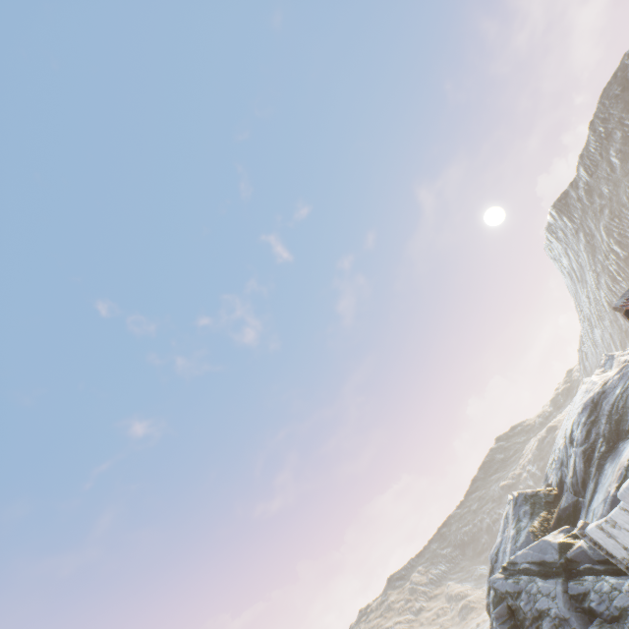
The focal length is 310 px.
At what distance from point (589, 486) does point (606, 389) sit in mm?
7494

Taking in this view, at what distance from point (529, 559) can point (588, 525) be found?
5142 mm

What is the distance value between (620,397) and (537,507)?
32.9 feet

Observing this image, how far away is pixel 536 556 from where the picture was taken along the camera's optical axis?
57.8 feet

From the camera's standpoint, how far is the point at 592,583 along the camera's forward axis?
14945 mm

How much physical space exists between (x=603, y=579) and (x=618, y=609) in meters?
1.44

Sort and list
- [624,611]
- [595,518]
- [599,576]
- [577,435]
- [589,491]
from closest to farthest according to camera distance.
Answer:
[624,611]
[599,576]
[595,518]
[589,491]
[577,435]

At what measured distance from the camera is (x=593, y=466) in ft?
70.4

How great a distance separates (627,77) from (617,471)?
355 feet

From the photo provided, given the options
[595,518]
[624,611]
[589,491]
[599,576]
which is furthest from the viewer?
[589,491]

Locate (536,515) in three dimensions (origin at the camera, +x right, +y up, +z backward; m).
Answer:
(16.13, -14.63, -22.89)

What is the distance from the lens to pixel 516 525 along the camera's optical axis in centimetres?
2280

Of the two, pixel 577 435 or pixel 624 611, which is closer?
pixel 624 611

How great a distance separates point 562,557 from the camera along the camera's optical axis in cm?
1661

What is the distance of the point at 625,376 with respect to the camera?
2297cm

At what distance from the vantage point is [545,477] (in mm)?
29422

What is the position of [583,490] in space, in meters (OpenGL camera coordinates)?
(18.64, -12.24, -21.81)

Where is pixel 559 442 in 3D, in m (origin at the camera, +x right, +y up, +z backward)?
(21.05, -11.01, -27.00)

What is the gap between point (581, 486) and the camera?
865 inches

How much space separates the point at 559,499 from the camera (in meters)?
24.0

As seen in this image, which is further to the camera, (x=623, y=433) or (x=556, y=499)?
(x=556, y=499)

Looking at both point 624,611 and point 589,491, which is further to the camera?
point 589,491

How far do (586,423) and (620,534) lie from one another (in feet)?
45.9
